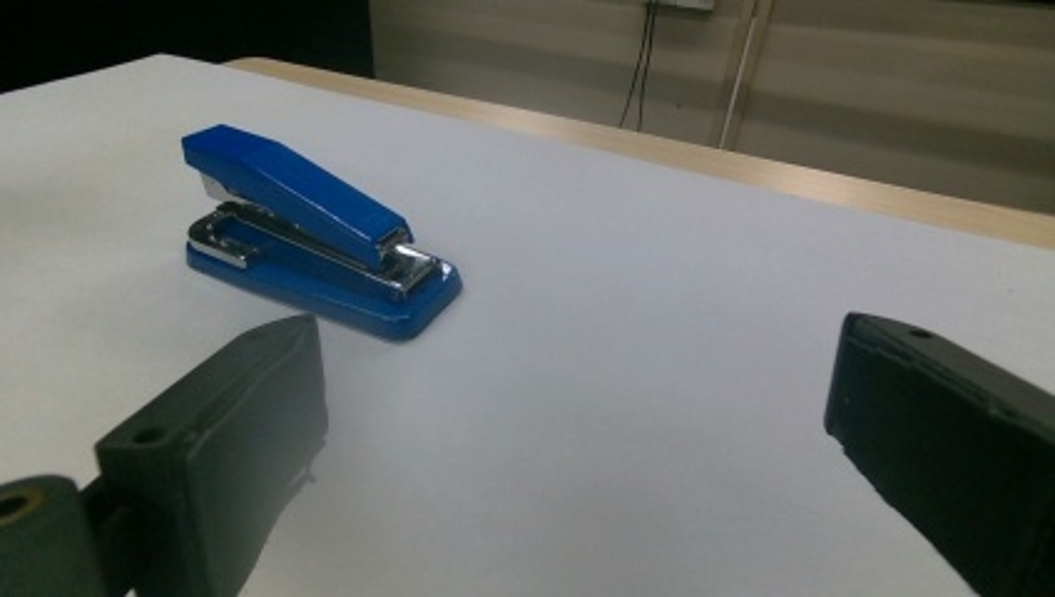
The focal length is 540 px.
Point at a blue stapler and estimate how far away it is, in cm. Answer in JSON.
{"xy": [297, 240], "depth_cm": 23.8}
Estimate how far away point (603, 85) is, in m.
1.418
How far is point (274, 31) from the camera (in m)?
1.028
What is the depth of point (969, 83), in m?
1.149
